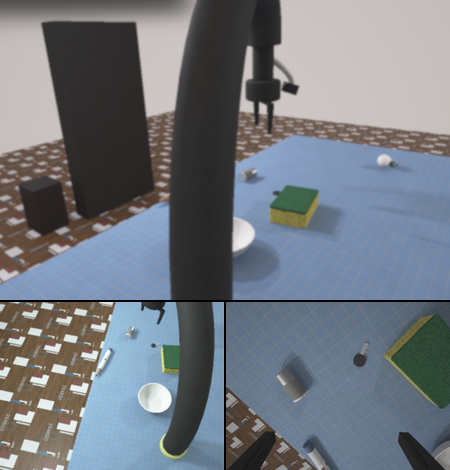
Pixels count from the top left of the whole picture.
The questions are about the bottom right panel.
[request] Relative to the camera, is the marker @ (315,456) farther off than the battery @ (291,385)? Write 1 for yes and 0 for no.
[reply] 1
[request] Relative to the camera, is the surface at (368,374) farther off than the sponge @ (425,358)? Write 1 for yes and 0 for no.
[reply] 1
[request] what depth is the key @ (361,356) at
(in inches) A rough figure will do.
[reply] 9 inches.
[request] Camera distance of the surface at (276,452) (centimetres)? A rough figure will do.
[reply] 149 centimetres.
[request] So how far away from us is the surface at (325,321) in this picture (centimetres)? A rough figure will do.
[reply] 21 centimetres.
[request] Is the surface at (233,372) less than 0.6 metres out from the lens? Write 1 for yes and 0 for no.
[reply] 1
